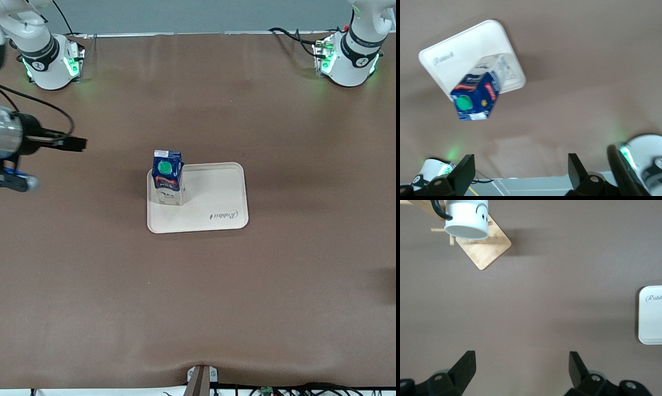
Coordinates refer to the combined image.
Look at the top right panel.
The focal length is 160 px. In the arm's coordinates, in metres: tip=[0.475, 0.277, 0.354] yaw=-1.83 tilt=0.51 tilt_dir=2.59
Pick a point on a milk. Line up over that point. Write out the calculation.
Milk: pixel (475, 98)
Going straight down, the gripper lands at: (546, 50)
Gap right in the image ≈ -0.129 m
Gap up in the image ≈ -0.041 m
Image right, in the arm's axes = (cos(yaw), sin(yaw)) = (cos(-1.83), sin(-1.83)) = (-0.256, -0.967)
Image up, in the arm's axes = (-sin(yaw), cos(yaw)) = (0.967, -0.256)
Move = gap right * image right + gap up * image up = -0.129 * (-0.256, -0.967) + (-0.041) * (0.967, -0.256) = (-0.007, 0.135) m
Goal = tip + move = (0.475, 0.277) + (-0.007, 0.135) = (0.468, 0.412) m
Distance to move = sqrt((-0.007)^2 + 0.135^2) = 0.135 m
Lined up already (within 0.02 m)? 0.135 >= 0.02, so no
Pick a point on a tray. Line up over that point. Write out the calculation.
Tray: pixel (453, 49)
Going straight down, the gripper lands at: (546, 50)
Gap right in the image ≈ -0.276 m
Gap up in the image ≈ -0.003 m
Image right, in the arm's axes = (cos(yaw), sin(yaw)) = (cos(-1.83), sin(-1.83)) = (-0.256, -0.967)
Image up, in the arm's axes = (-sin(yaw), cos(yaw)) = (0.967, -0.256)
Move = gap right * image right + gap up * image up = -0.276 * (-0.256, -0.967) + (-0.003) * (0.967, -0.256) = (0.068, 0.268) m
Goal = tip + move = (0.475, 0.277) + (0.068, 0.268) = (0.543, 0.545) m
Distance to move = sqrt(0.068^2 + 0.268^2) = 0.276 m
Lined up already (within 0.02 m)? 0.276 >= 0.02, so no
